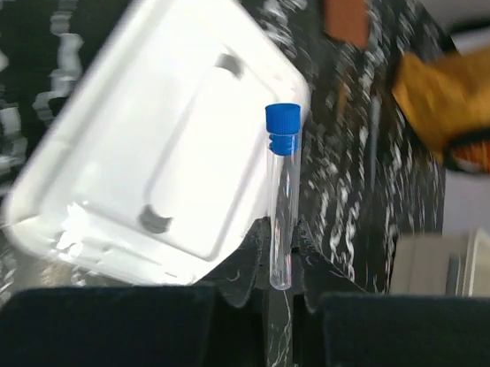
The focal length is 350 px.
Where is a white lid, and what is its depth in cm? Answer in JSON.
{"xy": [140, 189], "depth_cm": 30.5}
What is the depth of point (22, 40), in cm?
24.7
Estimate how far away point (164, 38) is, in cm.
31.8
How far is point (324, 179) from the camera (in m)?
0.499
